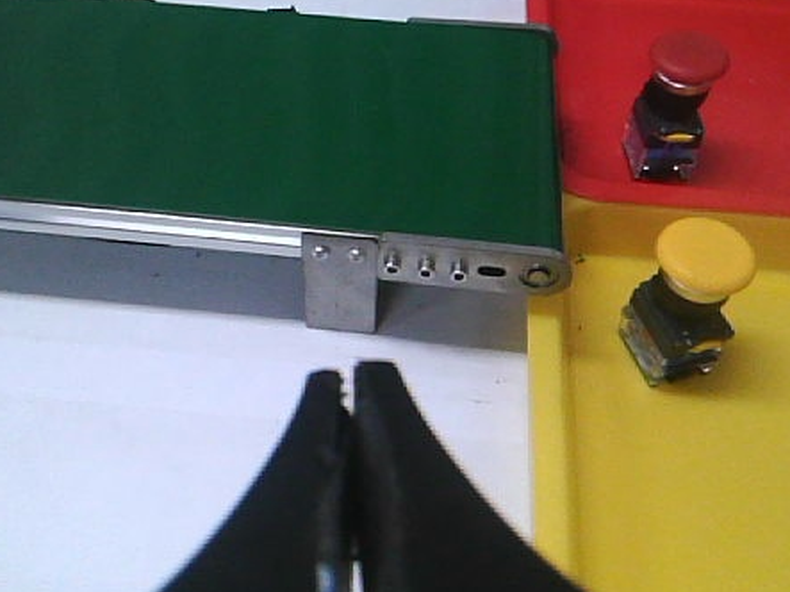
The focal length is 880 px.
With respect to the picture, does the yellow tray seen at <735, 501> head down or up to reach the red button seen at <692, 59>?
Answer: Up
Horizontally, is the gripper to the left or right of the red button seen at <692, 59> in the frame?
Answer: Left
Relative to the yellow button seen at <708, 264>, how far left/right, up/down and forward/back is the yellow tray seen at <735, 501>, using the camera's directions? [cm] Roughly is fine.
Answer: Right 2 centimetres, then down 10 centimetres, then forward 1 centimetre
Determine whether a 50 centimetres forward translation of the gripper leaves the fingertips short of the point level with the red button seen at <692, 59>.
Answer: No
